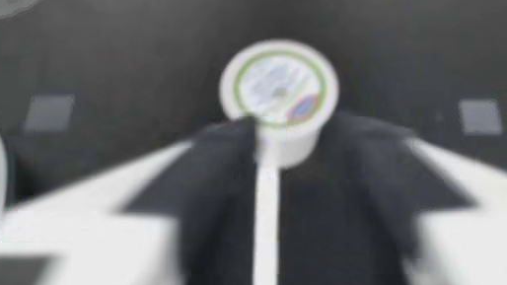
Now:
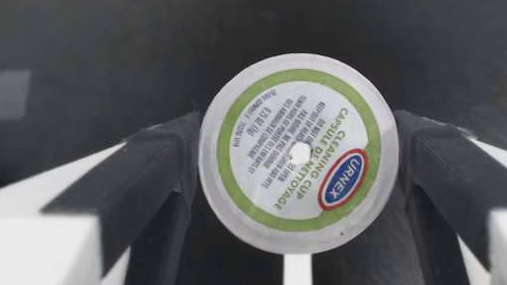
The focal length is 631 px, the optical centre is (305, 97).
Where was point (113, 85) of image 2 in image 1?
[135, 108]
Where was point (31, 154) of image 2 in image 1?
[70, 154]
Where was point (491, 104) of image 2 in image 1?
[410, 126]
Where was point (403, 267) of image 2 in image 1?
[345, 238]
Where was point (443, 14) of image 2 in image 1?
[376, 66]
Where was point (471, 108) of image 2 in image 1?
[396, 129]
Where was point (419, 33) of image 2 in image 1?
[359, 78]
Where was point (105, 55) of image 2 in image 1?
[130, 88]
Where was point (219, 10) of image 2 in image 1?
[215, 60]
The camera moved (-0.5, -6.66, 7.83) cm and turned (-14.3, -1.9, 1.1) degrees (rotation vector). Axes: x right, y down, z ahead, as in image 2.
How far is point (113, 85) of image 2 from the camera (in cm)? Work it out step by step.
Same point in image 1: (135, 108)
Lens distortion: small
Corrected for the turn = (135, 108) rotated by (14.3, 1.9, -1.1) degrees = (152, -48)
Parallax in y = -48 - 85 = -133 px
Pixels from centre = -48 - 97 = -145 px
Depth = (focal length * move down - pixels from centre * move ahead) / parallax = (631 * (-6.66) - (-145) * 7.83) / (-133) = (-4202.46 - (-1135.35)) / (-133) = -3067.11 / (-133) = 23.1 cm
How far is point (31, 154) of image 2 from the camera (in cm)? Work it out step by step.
Same point in image 1: (70, 154)
Lens distortion: small
Corrected for the turn = (70, 154) rotated by (14.3, 1.9, -1.1) degrees = (92, 0)
Parallax in y = 0 - 154 = -154 px
Pixels from centre = 0 - 97 = -97 px
Depth = (focal length * move down - pixels from centre * move ahead) / parallax = (631 * (-6.66) - (-97) * 7.83) / (-154) = (-4202.46 - (-759.51)) / (-154) = -3442.95 / (-154) = 22.4 cm
